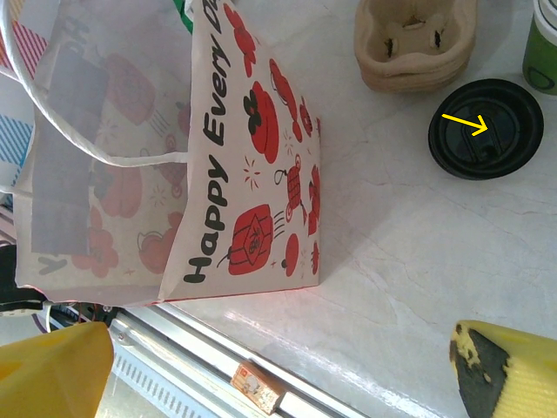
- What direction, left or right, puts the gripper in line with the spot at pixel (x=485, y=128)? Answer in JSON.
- {"answer": "right"}
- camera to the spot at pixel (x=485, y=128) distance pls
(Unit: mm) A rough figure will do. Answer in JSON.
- {"answer_mm": 324}
